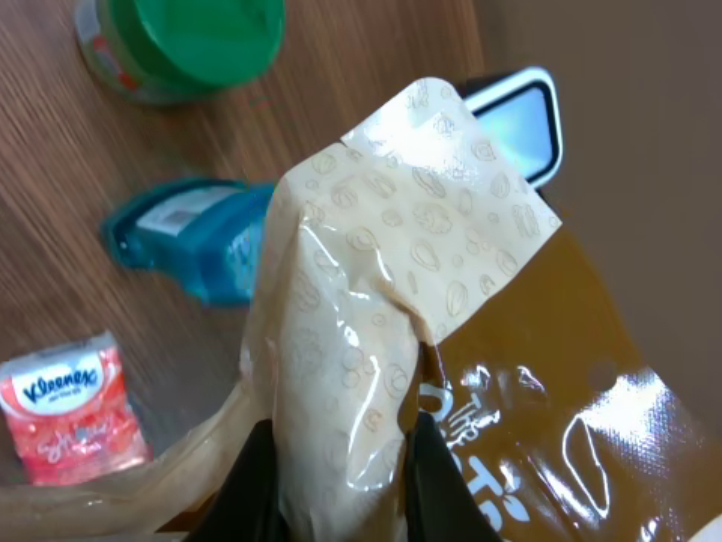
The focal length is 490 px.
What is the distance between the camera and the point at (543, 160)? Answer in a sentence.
In this image, the depth of the point at (543, 160) is roughly 37.7 cm.
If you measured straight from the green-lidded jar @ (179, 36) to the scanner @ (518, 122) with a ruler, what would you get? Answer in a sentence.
The real-world distance between the green-lidded jar @ (179, 36) and the scanner @ (518, 122) is approximately 25.1 cm.
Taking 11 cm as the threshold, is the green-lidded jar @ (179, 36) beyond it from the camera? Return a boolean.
true
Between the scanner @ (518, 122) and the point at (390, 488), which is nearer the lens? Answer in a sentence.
Of the point at (390, 488) and the scanner @ (518, 122), the lower depth value goes to the point at (390, 488).
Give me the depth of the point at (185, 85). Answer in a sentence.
Looking through the camera, the point at (185, 85) is about 19.5 cm away.
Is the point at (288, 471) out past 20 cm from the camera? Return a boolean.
false
